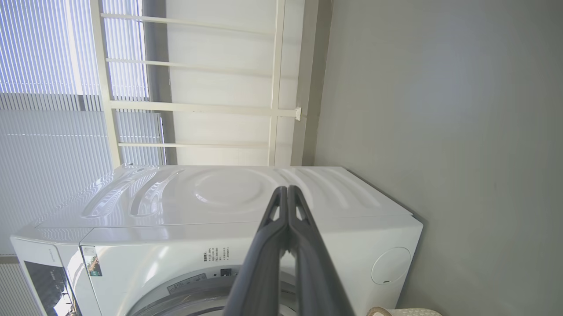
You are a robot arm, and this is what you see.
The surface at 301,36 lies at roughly 1101 millimetres from the camera.
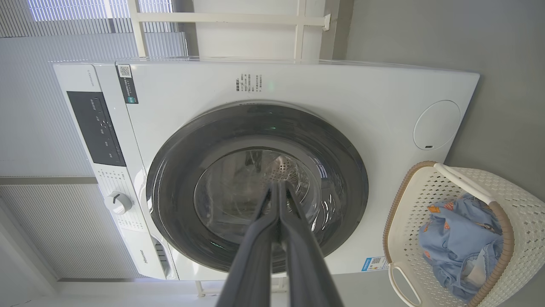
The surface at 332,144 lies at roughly 368 millimetres from the camera.
